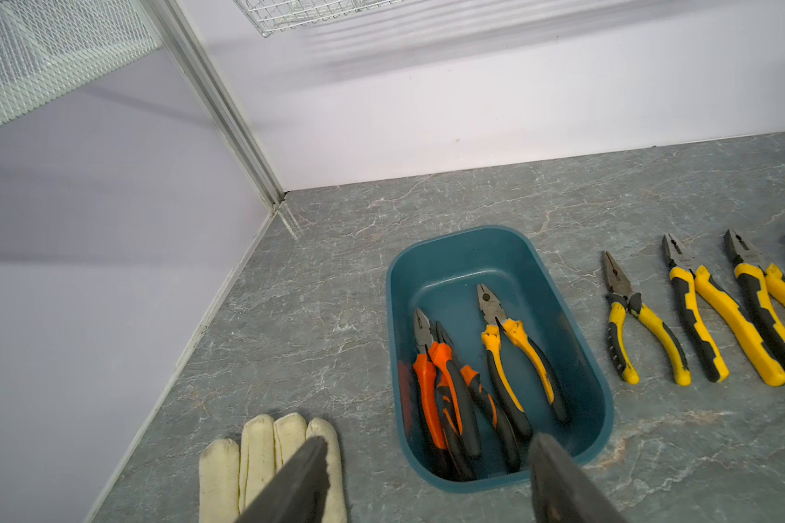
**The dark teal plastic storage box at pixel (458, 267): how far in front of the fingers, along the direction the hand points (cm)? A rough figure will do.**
30

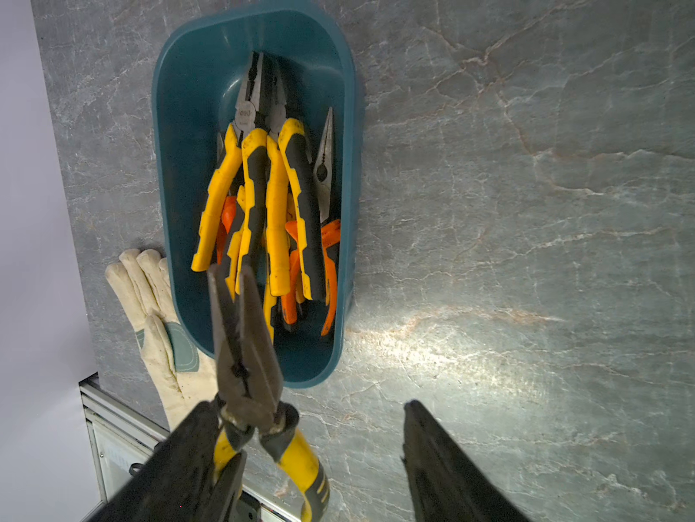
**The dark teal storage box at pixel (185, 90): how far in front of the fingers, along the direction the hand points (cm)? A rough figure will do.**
20

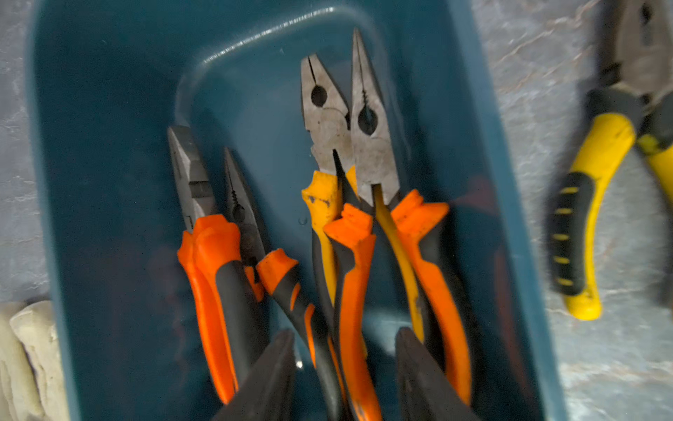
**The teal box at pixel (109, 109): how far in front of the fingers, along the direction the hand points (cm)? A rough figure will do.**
6

